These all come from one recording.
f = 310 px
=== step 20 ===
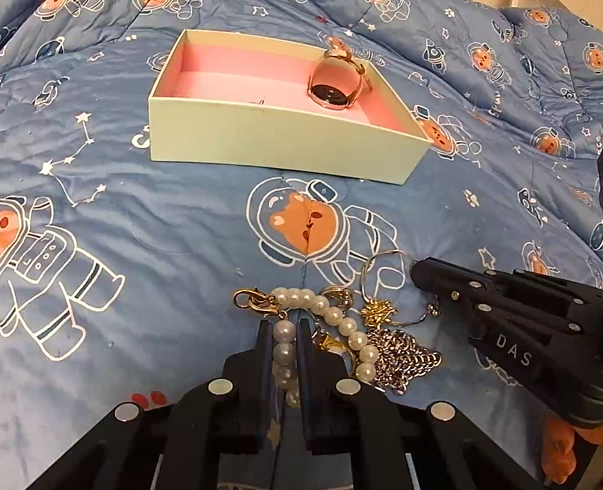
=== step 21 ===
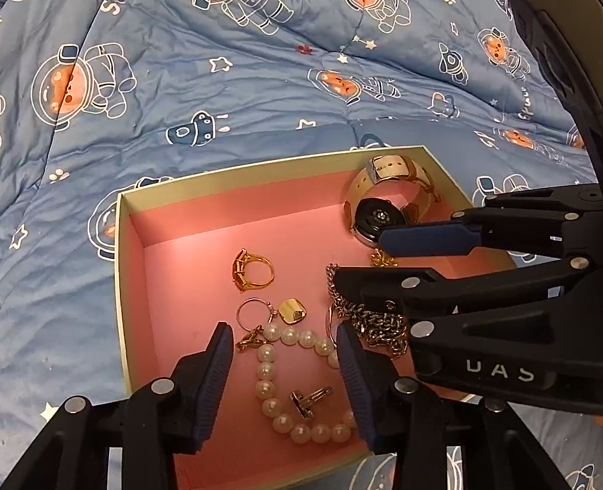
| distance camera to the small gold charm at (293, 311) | 16.2cm. |
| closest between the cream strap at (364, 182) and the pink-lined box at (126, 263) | The pink-lined box. |
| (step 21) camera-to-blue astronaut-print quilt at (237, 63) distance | 28.6cm. |
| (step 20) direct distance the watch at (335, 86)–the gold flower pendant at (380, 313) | 25.4cm. |
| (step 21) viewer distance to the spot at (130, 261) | 13.5cm. |
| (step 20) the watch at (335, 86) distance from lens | 30.3cm. |
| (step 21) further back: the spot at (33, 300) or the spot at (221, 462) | The spot at (33, 300). |
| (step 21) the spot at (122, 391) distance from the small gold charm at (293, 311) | 10.2cm. |
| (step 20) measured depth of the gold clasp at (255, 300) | 14.0cm. |
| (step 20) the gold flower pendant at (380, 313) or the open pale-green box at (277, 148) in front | The gold flower pendant. |
